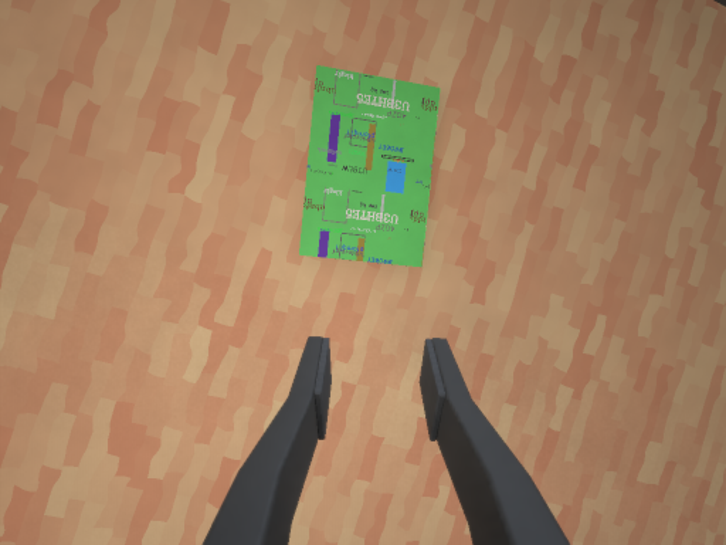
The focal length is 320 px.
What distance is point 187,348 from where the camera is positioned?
0.344m

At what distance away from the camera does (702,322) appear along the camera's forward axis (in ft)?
1.431

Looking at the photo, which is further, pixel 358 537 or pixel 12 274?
pixel 358 537

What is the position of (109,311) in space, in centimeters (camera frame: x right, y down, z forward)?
(-26.0, 4.0, 33.2)

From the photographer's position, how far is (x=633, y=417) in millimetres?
426

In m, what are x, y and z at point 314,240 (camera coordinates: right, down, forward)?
(-0.052, -0.034, 0.344)

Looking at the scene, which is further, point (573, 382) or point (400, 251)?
point (573, 382)

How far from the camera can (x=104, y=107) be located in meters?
0.324

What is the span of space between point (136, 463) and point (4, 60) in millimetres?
420

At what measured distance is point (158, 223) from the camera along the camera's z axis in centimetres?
33.6

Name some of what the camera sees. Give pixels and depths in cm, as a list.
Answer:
- book [369, 168]: 34.9 cm

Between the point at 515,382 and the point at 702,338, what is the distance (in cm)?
27.7

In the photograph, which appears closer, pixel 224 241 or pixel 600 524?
pixel 224 241

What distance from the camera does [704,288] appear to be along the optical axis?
1.425 feet

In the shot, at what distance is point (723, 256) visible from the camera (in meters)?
0.437

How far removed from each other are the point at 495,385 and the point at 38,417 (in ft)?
1.623

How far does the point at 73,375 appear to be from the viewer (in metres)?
0.330

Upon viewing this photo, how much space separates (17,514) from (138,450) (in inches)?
4.98
